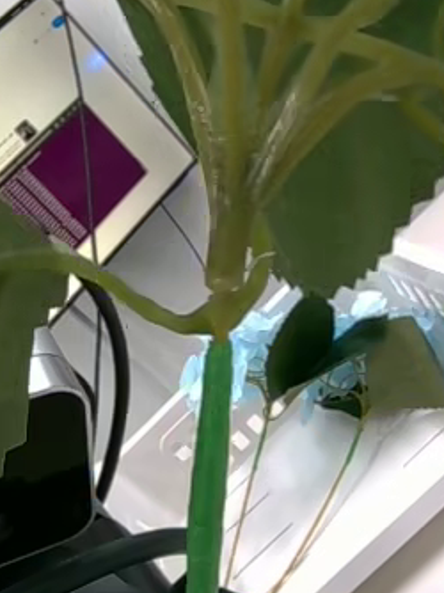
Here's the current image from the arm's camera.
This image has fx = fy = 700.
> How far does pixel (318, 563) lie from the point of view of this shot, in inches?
21.7 inches
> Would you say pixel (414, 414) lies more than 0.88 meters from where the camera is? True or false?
false
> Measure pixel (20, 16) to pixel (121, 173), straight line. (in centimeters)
46.9 centimeters
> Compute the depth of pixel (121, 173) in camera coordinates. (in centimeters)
192.6 centimeters
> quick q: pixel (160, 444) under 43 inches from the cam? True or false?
true
